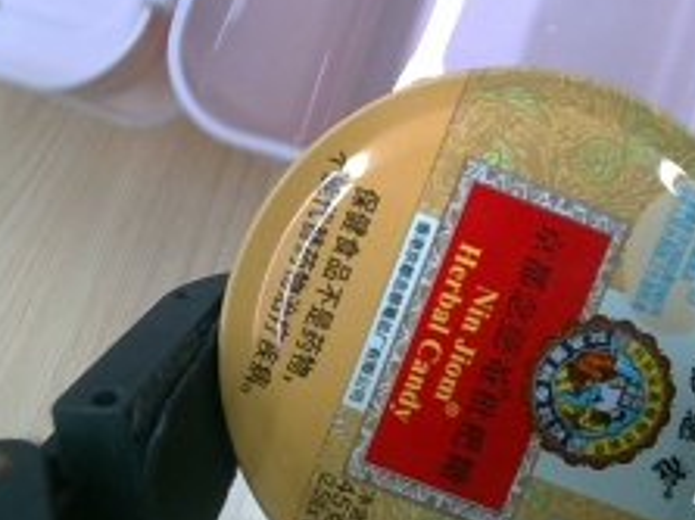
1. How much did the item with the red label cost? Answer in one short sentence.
I can't tell what it cost from the photo.
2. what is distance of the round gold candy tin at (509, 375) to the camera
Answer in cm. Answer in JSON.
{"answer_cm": 7}
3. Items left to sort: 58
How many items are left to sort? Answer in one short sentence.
There are 58 items left to sort.
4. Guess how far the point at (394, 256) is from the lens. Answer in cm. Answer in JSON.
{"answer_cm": 7}
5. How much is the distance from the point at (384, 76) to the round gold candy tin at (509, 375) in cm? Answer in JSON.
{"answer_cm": 25}
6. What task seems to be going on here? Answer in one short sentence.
A gripper seems to be picking up or handling a round tin near some plastic containers.
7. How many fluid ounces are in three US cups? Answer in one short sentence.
Three US cups hold 24 US fluid ounces.
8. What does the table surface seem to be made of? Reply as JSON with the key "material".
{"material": "wood or wood-look laminate"}
